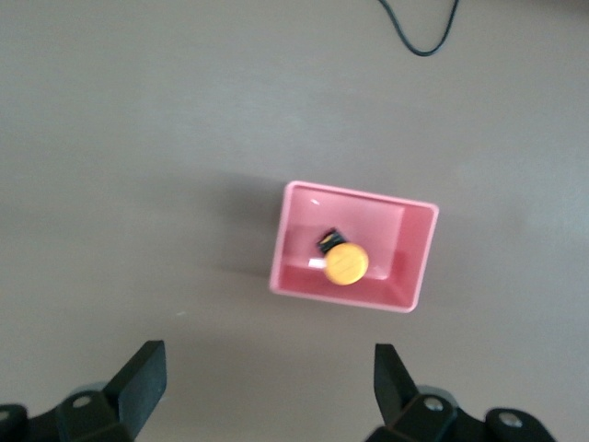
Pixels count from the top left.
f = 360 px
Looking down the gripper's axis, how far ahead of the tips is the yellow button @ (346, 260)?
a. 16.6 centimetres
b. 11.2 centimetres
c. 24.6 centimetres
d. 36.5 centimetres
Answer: a. 16.6 centimetres
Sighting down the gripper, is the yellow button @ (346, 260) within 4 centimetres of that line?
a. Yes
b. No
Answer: b. No
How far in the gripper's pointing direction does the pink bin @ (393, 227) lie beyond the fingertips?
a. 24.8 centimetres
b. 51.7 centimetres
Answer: a. 24.8 centimetres
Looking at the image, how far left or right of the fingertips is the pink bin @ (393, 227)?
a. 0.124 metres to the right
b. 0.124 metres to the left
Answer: a. 0.124 metres to the right
